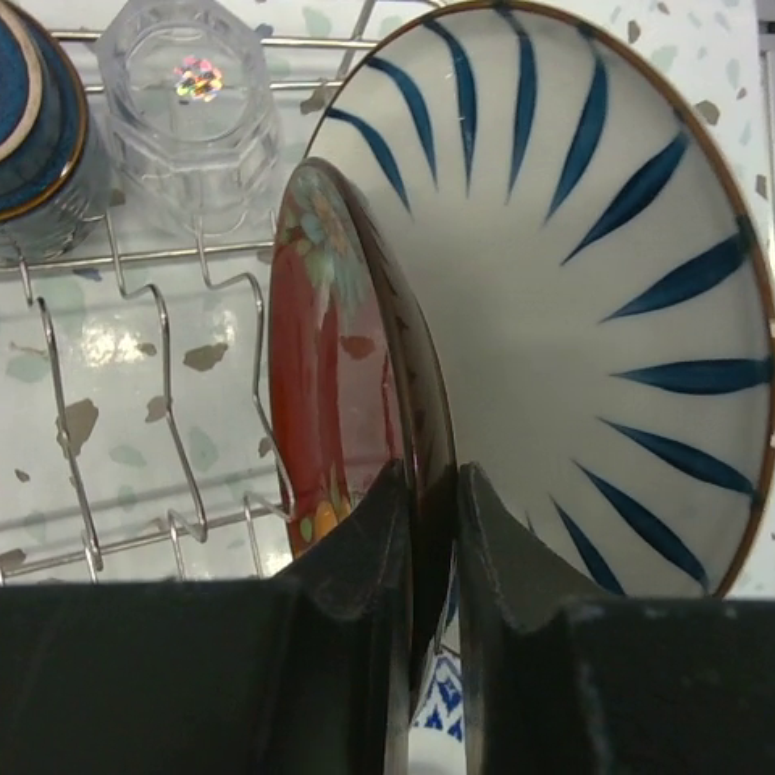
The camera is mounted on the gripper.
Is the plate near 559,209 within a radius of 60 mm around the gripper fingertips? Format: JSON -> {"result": false}
